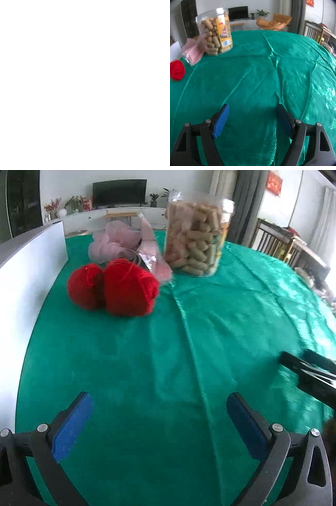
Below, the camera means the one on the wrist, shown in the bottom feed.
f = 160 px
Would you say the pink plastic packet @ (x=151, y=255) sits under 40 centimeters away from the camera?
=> Yep.
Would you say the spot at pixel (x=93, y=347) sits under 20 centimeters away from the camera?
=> Yep.
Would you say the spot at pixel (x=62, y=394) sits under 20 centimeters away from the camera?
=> Yep.
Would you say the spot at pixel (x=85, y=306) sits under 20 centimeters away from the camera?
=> Yep.
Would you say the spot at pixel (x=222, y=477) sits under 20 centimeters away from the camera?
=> Yep.
